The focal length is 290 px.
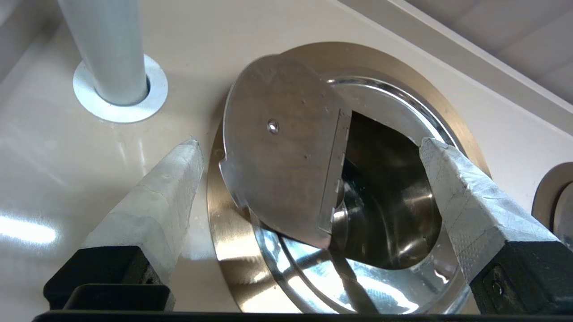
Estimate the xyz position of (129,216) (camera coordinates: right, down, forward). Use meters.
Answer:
(-0.045, 0.015, 0.084)

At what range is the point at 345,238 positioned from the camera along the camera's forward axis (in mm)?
229

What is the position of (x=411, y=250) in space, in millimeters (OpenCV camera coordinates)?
(105, 73, 244)

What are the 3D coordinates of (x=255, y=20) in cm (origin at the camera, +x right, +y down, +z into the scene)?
(-2.9, -13.3, 26.7)

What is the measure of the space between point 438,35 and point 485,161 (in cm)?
15.3

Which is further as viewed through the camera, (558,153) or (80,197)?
(558,153)

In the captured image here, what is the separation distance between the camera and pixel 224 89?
0.235 metres

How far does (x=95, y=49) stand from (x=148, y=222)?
0.116m

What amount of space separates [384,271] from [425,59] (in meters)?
0.254

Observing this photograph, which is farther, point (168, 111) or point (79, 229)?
point (168, 111)

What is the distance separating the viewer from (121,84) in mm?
177

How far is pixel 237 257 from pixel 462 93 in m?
0.326

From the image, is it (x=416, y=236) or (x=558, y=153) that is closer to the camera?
(x=416, y=236)

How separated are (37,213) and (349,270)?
0.206 meters

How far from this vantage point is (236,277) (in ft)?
0.632

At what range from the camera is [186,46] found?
23.4 centimetres

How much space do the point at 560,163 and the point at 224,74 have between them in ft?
1.439

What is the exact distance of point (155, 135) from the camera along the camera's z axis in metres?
0.203

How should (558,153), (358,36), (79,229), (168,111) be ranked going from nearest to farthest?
(79,229)
(168,111)
(358,36)
(558,153)

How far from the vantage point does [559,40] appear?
0.324 m

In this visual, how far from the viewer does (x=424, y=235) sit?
0.807 feet

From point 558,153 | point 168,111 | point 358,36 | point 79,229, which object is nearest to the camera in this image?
point 79,229

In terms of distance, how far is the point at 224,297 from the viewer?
0.621 feet
